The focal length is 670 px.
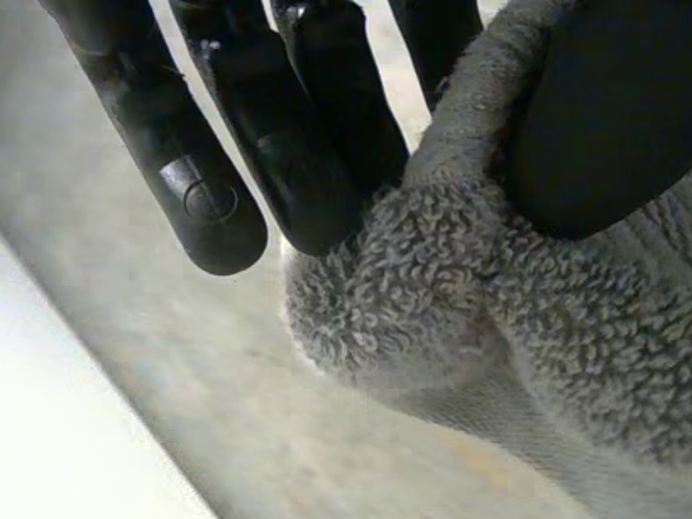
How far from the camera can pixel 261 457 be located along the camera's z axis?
2.201ft

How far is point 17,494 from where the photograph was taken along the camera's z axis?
1.852 feet

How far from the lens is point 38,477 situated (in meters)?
0.592

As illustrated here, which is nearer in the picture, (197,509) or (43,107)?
(197,509)

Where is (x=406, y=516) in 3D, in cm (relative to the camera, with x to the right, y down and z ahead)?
(5.3, 22.4, 57.5)

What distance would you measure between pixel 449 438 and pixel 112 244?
0.509 metres

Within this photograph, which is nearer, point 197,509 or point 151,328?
point 197,509

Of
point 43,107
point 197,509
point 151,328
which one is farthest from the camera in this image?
point 43,107

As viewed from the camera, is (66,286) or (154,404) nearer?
(154,404)

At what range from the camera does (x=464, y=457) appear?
22.02 inches

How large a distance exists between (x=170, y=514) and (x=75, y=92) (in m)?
0.618

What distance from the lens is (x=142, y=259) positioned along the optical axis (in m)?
0.824

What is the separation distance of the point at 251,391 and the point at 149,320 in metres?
0.177

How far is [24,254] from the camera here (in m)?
0.943

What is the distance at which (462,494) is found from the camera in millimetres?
553

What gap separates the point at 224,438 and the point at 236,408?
1.32 inches

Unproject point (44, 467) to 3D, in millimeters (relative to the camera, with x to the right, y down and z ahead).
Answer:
(-265, 184, 607)

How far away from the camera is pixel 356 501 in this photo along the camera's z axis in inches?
23.81

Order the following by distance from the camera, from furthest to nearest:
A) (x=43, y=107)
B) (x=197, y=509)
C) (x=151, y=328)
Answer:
1. (x=43, y=107)
2. (x=151, y=328)
3. (x=197, y=509)

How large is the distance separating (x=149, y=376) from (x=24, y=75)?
55.8 cm

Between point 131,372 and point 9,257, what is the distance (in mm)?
263

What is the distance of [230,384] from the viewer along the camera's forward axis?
712 millimetres

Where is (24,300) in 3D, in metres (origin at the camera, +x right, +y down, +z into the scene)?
(-0.387, 0.049, 0.833)
